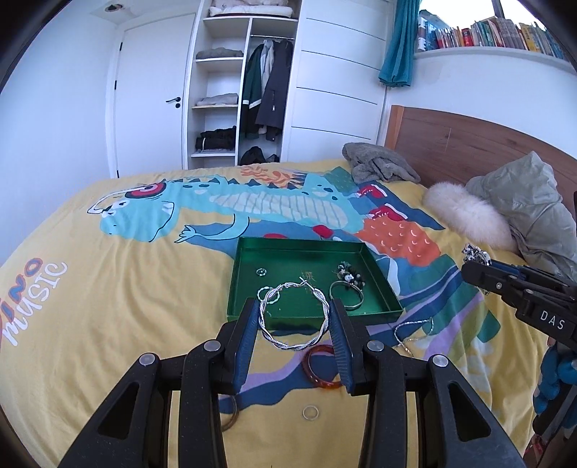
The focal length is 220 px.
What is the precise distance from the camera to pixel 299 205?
0.721 m

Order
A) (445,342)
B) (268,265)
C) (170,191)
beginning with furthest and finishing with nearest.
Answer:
(170,191) > (268,265) > (445,342)

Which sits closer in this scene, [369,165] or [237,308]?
[237,308]

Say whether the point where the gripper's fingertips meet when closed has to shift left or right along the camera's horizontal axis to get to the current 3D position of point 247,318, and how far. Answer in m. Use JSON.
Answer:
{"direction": "left", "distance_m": 0.022}

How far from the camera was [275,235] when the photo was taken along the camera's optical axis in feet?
1.805

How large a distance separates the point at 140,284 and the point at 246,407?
304 millimetres

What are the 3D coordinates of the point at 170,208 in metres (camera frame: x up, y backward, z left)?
(0.116, -0.624, 0.393)

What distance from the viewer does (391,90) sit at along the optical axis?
4.135ft

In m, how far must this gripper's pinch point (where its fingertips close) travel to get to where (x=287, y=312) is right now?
0.247

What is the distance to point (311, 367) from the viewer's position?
283 mm

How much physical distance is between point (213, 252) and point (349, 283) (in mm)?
298

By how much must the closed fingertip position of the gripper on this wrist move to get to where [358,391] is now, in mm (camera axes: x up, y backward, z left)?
(-17, 66, -23)

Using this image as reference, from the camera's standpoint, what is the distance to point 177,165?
6.251 ft

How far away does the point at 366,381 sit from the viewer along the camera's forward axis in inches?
2.52

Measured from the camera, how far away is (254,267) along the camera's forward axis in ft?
1.482

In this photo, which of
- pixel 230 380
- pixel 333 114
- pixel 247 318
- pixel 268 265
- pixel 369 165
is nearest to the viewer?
pixel 230 380

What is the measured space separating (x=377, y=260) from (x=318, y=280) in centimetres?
16.1

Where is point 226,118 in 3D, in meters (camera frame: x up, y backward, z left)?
(1.138, -1.697, 0.599)

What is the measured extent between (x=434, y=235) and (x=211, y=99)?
1.718 meters

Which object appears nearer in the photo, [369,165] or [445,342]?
[445,342]

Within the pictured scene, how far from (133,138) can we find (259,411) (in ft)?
8.170

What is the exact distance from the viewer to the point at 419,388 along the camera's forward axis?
0.061 meters

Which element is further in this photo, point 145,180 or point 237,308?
point 145,180

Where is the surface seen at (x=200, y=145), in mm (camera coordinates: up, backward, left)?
(786, -1516, 731)

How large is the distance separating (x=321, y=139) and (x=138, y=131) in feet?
5.942

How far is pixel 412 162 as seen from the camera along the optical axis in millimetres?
1107

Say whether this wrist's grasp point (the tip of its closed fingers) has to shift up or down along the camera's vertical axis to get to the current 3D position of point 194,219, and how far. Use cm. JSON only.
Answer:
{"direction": "up", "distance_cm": 10.8}
